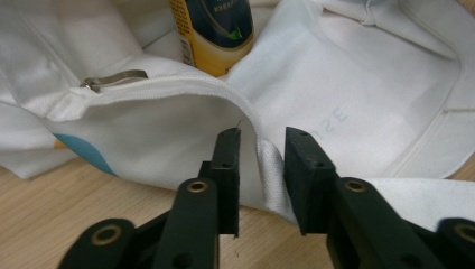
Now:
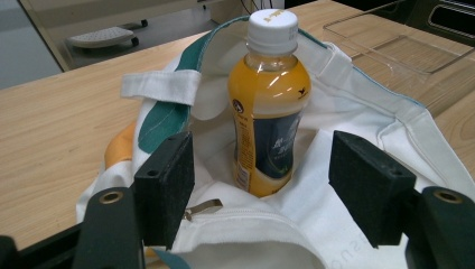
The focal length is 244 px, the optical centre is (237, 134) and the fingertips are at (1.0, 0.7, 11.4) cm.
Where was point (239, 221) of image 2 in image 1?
[154, 83]
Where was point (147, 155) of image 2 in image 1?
out of view
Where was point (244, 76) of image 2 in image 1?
out of view
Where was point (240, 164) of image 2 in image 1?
[178, 32]
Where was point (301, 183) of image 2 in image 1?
[257, 48]
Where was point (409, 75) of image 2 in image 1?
out of view
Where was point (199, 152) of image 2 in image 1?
[141, 34]
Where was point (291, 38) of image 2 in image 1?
out of view
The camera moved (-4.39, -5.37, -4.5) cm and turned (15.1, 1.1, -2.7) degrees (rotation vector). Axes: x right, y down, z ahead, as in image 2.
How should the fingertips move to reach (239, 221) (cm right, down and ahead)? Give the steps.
In image 1: (154, 83)
Lens distortion: small
Corrected for the turn = (154, 83) rotated by (-15.1, -1.1, 2.7) degrees = (152, 144)
Shift in x = 152 − 239 = -87 px
Pixels from centre = 152 − 237 = -85 px
Depth = (focal length × move right − pixels from centre × move ahead) / shift = (244 × (-4.39) − (-85) × (-4.5)) / (-87) = (-1071.16 − 382.5) / (-87) = -1453.66 / (-87) = 16.7 cm
Right of the camera = (x − centre x) × depth / focal length = (239 − 237) × 16.7 / 244 = 0.1 cm
Down from the camera = (y − centre y) × depth / focal length = (221 − 134) × 16.7 / 244 = 6.0 cm
From the fingertips = (right, down, depth) − fingertips = (0.1, 6.0, 16.7) − (1.0, 0.7, 11.4) = (-0.9, 5.3, 5.3) cm
Would closing now pinch that exact spot? no
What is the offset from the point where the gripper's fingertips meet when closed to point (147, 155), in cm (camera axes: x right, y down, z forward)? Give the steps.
In image 1: out of view, so can't triangulate
Estimated depth ≈ 16.0 cm
Right of the camera = (x − centre x) × depth / focal length = (147 − 237) × 16.0 / 244 = -5.9 cm
Down from the camera = (y − centre y) × depth / focal length = (155 − 134) × 16.0 / 244 = 1.4 cm
From the fingertips = (right, down, depth) − fingertips = (-5.9, 1.4, 16.0) − (1.0, 0.7, 11.4) = (-6.9, 0.7, 4.6) cm
Would closing now pinch that exact spot? no
